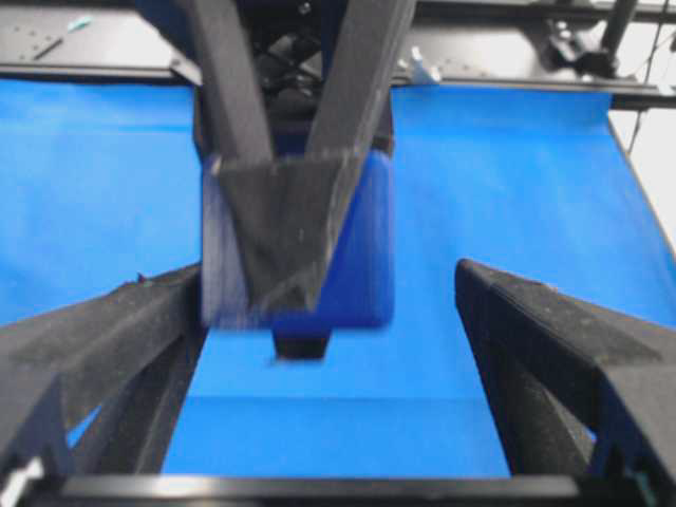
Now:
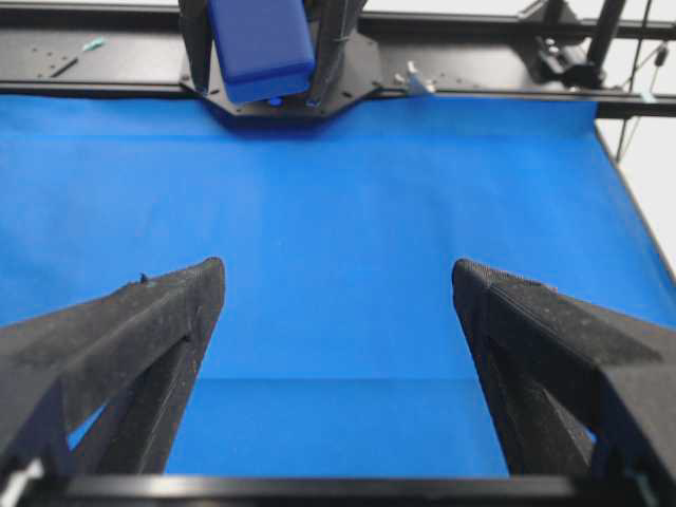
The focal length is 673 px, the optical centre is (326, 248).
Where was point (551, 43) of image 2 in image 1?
[563, 27]
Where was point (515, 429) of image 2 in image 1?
on the gripper
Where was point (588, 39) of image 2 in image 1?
[603, 23]
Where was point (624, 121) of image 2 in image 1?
[639, 113]
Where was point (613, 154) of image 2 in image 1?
[625, 149]
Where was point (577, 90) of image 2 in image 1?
[590, 79]
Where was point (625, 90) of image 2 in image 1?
[641, 80]
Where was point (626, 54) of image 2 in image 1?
[643, 38]
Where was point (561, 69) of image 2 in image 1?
[573, 56]
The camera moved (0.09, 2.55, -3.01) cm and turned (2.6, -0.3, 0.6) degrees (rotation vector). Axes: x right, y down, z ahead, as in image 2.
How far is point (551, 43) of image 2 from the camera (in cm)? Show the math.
In image 1: (563, 27)
Lens distortion: small
With the camera's turn undone = (563, 27) rotated by (-2.6, 0.3, -0.6) degrees = (562, 58)
Shift in y = 58 - 43 = 15 px
Pixels from centre = 58 - 248 = -190 px
Depth = (focal length * move down - pixels from centre * move ahead) / shift = (673 * 2.55 - (-190) * (-3.01)) / 15 = (1716.15 - 571.9) / 15 = 1144.25 / 15 = 76.3 cm
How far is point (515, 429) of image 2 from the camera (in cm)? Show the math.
In image 1: it moves with the camera, so can't triangulate
Depth by eye: about 12.7 cm
